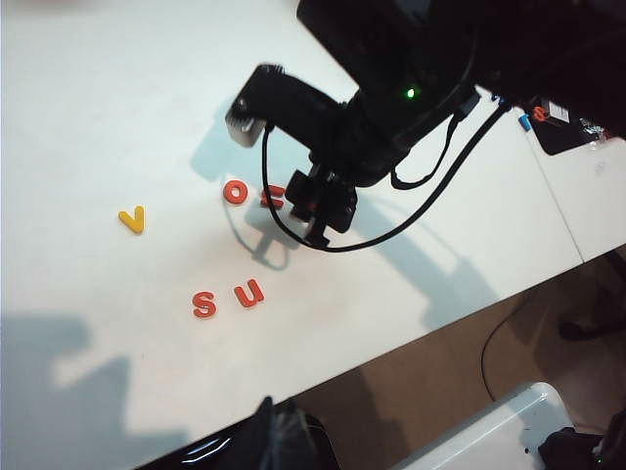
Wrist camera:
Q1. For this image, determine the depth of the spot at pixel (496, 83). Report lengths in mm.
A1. 229mm

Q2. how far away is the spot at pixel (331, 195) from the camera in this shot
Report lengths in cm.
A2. 35.2cm

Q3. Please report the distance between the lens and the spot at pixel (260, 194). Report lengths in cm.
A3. 46.8cm

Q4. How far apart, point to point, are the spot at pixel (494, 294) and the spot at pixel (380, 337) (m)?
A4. 0.169m

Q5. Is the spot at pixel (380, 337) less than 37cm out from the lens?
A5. No

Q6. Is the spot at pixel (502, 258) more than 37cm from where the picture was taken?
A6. Yes

